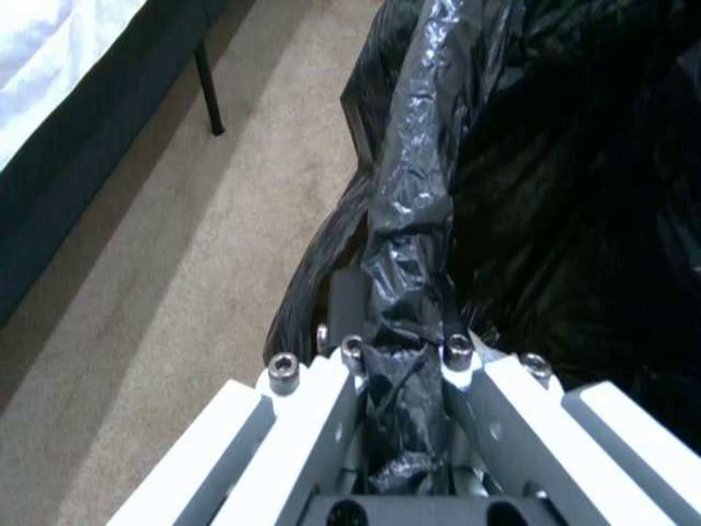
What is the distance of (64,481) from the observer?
0.486m

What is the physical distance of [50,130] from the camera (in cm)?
38.5

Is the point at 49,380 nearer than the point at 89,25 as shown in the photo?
No

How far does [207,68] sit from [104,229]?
313mm

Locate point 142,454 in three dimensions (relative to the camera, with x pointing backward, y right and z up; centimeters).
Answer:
(-50.9, -29.9, -20.8)

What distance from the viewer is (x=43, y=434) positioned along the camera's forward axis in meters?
0.511

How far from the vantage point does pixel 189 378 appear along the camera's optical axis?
0.563 meters

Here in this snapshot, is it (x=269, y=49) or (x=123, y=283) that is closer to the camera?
(x=123, y=283)

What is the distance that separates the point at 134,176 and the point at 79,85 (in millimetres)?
366

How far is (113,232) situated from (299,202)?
1.170 ft

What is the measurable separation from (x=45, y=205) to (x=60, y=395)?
0.860 feet

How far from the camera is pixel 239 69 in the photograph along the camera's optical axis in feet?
3.089

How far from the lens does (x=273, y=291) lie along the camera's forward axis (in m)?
0.645

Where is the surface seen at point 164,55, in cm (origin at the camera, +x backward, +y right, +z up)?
(-55.6, -29.1, 24.3)

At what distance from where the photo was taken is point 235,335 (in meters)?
0.602

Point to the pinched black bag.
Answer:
(408, 218)

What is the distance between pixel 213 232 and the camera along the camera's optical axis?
69.5cm

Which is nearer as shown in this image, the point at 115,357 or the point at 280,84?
the point at 115,357
